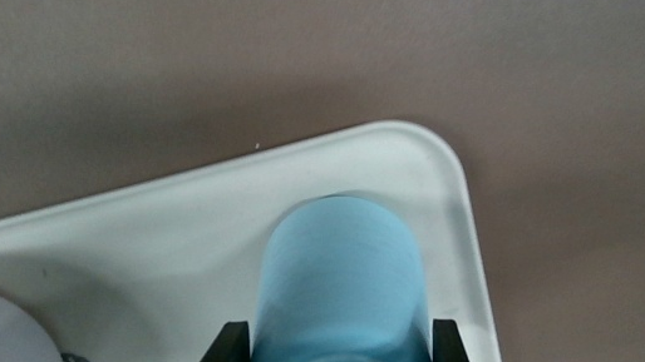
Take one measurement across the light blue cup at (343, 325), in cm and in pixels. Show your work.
True size: about 5.5 cm
Opposite edges: (256, 325), (428, 325)
Apparent size = 428 - 256 = 172 px
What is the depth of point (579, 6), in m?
0.211
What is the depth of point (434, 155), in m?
0.218
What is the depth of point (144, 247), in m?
0.215
